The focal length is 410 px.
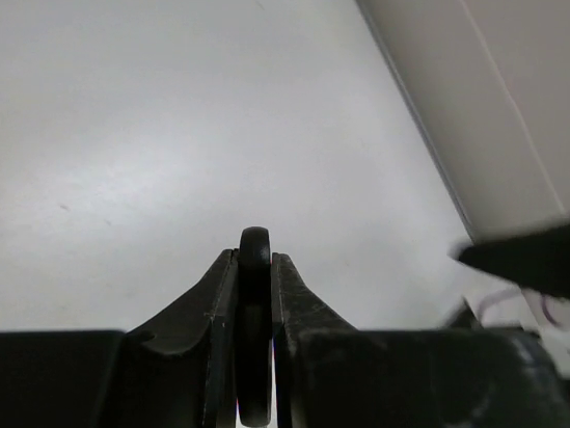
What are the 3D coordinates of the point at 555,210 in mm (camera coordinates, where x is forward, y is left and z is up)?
(744, -492, 6)

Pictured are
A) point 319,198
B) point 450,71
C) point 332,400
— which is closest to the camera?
point 332,400

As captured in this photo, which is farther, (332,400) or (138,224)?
(138,224)

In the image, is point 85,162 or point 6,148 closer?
point 6,148

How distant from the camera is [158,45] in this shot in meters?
0.488

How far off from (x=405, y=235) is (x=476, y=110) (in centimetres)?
30.0

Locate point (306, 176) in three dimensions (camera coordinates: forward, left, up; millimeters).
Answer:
(577, -31, 53)

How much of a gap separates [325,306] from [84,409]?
0.066 meters

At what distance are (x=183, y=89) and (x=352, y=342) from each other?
50.3 centimetres

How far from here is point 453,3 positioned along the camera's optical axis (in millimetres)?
735

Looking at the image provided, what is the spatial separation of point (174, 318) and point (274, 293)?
27 millimetres

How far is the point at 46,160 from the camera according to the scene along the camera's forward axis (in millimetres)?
376

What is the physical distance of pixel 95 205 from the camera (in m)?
0.391

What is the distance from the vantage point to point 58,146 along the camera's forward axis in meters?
0.386

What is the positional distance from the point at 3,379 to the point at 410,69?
89.7 cm

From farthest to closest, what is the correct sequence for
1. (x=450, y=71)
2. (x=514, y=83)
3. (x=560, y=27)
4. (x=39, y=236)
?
(x=450, y=71)
(x=514, y=83)
(x=560, y=27)
(x=39, y=236)

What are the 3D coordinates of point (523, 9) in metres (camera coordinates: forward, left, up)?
(0.669, -0.391, 0.334)

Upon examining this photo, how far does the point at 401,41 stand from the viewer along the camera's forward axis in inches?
32.24

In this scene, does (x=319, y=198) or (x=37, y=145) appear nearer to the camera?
(x=37, y=145)

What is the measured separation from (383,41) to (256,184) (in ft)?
1.629

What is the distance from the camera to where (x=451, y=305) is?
694 millimetres

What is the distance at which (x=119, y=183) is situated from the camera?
41.2 centimetres

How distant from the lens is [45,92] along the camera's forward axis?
0.393m
